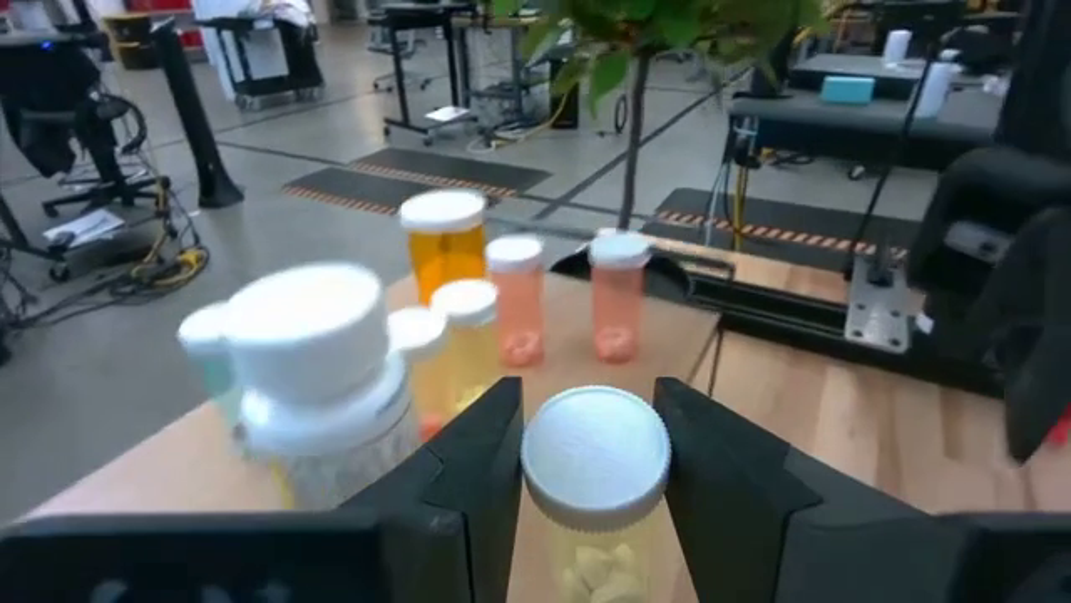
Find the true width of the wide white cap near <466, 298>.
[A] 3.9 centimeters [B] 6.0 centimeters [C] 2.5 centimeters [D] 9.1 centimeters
C
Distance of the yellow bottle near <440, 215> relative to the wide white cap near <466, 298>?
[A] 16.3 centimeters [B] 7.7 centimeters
B
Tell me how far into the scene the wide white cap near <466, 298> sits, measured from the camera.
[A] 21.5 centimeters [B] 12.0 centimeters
A
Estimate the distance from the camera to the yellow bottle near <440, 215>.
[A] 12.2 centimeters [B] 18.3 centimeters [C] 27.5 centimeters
C
